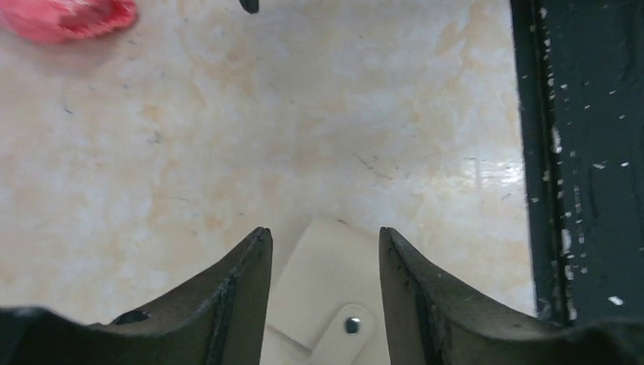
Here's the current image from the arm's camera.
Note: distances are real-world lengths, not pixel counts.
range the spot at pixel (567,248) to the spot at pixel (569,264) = 0.9 cm
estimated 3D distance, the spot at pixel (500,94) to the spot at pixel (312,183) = 14.0 cm
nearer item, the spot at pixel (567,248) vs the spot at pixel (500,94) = the spot at pixel (567,248)
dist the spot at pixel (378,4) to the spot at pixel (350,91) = 7.6 cm
